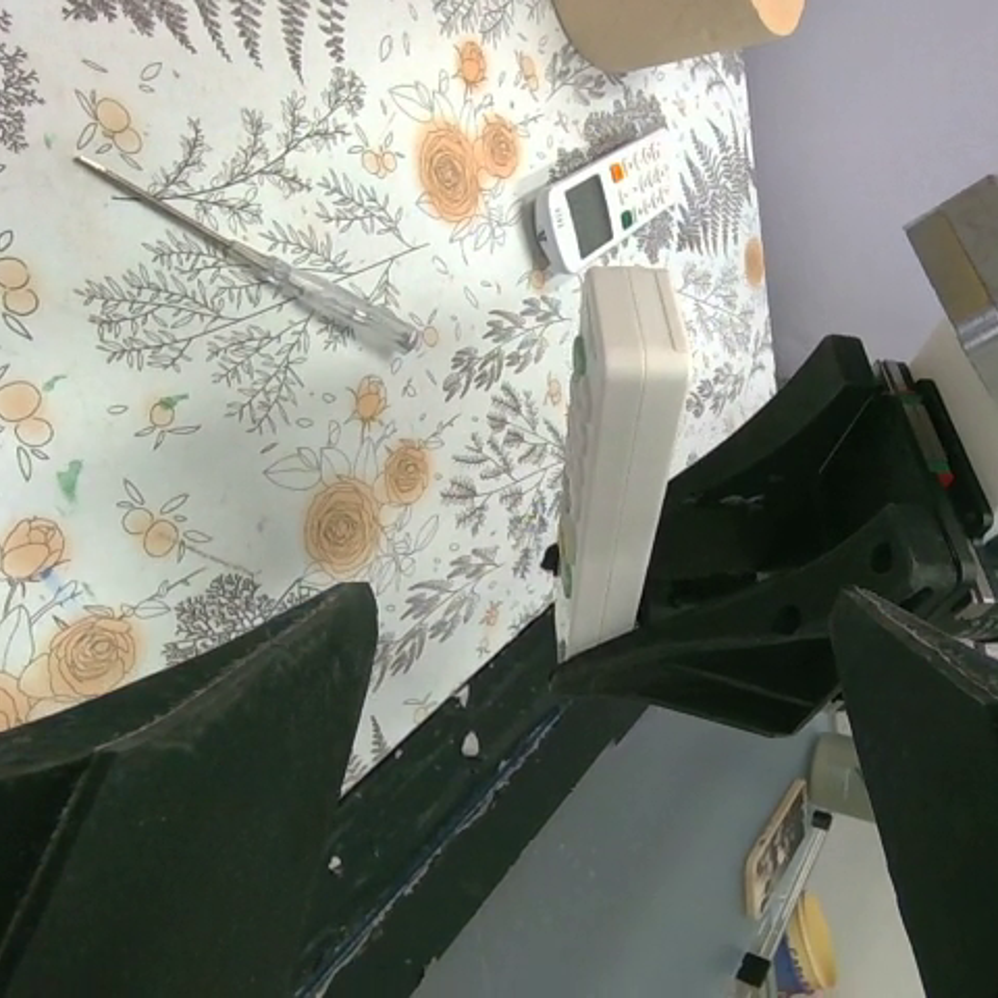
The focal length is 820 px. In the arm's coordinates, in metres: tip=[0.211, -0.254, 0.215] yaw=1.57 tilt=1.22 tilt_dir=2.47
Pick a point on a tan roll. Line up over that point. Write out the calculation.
Tan roll: at (620, 36)
Going straight down, the gripper lands at: (55, 545)
Offset right in the picture: about 0.264 m
Offset up in the picture: about 0.258 m
Picture right, in the arm's axes = (cos(yaw), sin(yaw)) = (cos(1.57), sin(1.57)) = (0.001, 1.000)
Picture up, in the arm's axes = (-sin(yaw), cos(yaw)) = (-1.000, 0.001)
Move = offset right * picture right + offset up * picture up = 0.264 * (0.001, 1.000) + 0.258 * (-1.000, 0.001) = (-0.258, 0.264) m
Goal = tip + move = (0.211, -0.254) + (-0.258, 0.264) = (-0.047, 0.010) m
Length of the move = sqrt((-0.258)^2 + 0.264^2) = 0.369 m
Lined up before moving (within 0.02 m)? 0.369 >= 0.02, so no
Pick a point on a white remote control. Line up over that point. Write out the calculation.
White remote control: at (631, 352)
Going straight down, the gripper lands at: (55, 545)
Offset right in the picture: about 0.015 m
Offset up in the picture: about 0.048 m
Picture right, in the arm's axes = (cos(yaw), sin(yaw)) = (cos(1.57), sin(1.57)) = (0.001, 1.000)
Picture up, in the arm's axes = (-sin(yaw), cos(yaw)) = (-1.000, 0.001)
Move = offset right * picture right + offset up * picture up = 0.015 * (0.001, 1.000) + 0.048 * (-1.000, 0.001) = (-0.048, 0.015) m
Goal = tip + move = (0.211, -0.254) + (-0.048, 0.015) = (0.163, -0.239) m
Length of the move = sqrt((-0.048)^2 + 0.015^2) = 0.050 m
Lined up before moving (within 0.02 m)? 0.050 >= 0.02, so no
